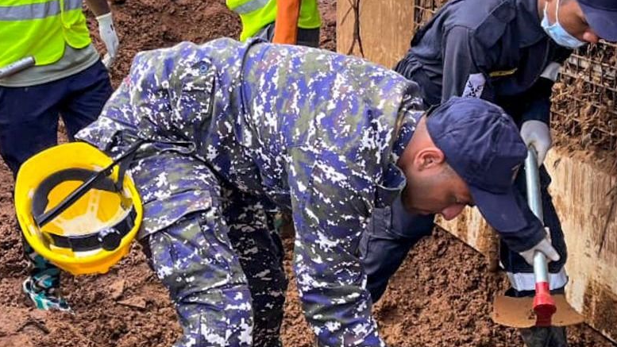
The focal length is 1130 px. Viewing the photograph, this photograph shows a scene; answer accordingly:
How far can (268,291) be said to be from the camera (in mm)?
3476

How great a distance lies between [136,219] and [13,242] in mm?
2712

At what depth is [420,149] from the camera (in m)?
2.65

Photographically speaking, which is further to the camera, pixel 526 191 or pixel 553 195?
pixel 553 195

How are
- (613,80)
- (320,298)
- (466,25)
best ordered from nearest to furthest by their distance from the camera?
(320,298) < (466,25) < (613,80)

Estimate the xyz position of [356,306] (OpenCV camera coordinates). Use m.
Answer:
(0.12, 0.33, 2.78)

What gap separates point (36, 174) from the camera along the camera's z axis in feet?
9.94

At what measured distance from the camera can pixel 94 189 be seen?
3.04 meters

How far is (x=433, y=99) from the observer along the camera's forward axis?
13.5ft

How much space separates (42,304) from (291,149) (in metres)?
2.37

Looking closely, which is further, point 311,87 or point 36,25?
point 36,25

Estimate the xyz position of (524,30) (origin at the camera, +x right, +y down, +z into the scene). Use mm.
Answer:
(733, -486, 3906)

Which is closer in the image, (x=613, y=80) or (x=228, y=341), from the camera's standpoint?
(x=228, y=341)

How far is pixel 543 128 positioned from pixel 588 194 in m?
0.55

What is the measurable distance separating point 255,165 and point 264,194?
5.5 inches

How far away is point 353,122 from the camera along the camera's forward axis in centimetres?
268

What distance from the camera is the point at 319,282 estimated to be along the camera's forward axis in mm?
2741

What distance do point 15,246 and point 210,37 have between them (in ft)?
13.0

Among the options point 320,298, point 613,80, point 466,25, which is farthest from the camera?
point 613,80

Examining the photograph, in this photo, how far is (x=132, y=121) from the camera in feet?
10.0

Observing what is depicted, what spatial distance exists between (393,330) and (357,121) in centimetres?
241

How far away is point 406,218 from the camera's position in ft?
13.4

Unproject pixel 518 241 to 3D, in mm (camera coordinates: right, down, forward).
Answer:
(553, 181, 3021)
